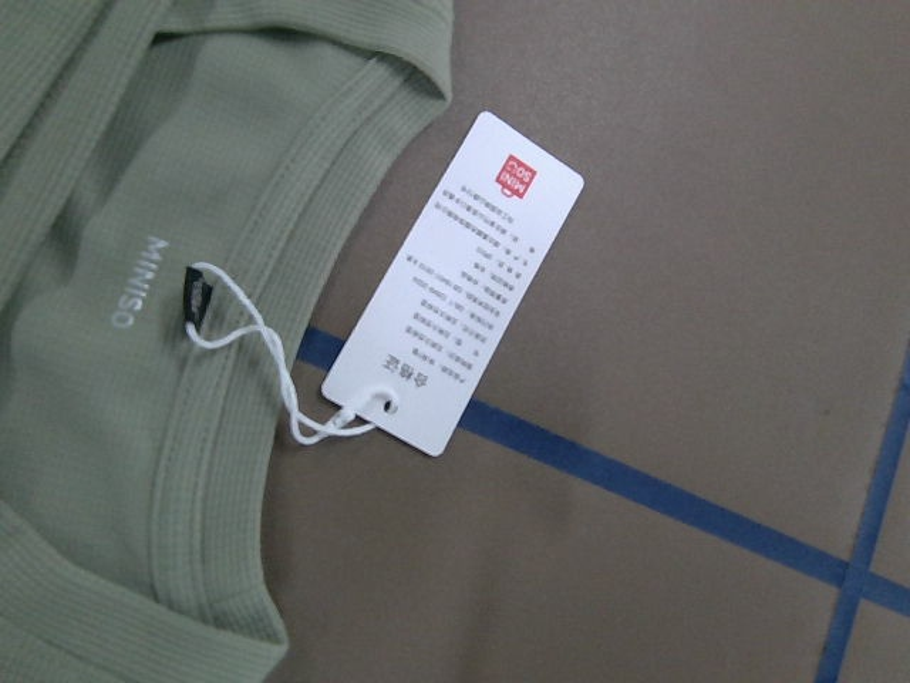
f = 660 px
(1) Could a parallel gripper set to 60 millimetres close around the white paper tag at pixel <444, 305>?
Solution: Yes
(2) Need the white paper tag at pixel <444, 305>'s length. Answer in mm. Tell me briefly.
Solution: About 98 millimetres.
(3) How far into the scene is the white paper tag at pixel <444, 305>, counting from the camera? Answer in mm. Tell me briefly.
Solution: About 191 millimetres.
